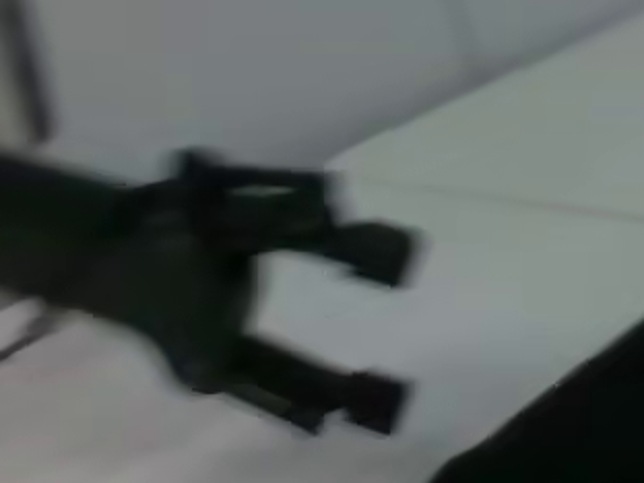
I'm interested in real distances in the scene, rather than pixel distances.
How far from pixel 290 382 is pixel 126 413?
17.7 cm

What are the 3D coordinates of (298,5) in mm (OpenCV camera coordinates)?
(-18, -171, 899)

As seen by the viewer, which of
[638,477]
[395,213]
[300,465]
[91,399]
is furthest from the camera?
[395,213]

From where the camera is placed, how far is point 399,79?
3.109ft

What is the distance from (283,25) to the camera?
897 mm

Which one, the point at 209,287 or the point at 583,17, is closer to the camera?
the point at 209,287

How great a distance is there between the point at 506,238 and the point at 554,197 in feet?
0.171

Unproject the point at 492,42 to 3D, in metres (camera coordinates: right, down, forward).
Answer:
(0.135, -0.158, 0.980)

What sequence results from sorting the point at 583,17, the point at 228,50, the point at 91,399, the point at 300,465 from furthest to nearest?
the point at 583,17, the point at 228,50, the point at 91,399, the point at 300,465

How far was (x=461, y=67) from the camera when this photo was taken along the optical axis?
971 mm

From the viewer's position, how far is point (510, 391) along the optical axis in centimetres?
48.3

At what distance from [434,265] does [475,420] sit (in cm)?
17.4

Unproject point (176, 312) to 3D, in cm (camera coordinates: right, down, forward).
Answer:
(-4.6, 2.2, 40.3)

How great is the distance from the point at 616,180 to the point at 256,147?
0.314 metres

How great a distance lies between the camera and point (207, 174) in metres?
0.404

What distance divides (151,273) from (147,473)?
5.61 inches

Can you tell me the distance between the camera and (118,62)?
84.8cm

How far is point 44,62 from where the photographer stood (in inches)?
32.52

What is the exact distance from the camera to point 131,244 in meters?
0.401

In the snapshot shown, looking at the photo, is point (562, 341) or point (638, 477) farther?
point (562, 341)

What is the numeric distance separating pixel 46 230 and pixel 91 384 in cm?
23.3

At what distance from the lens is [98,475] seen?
529 mm

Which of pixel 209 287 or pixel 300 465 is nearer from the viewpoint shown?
pixel 209 287
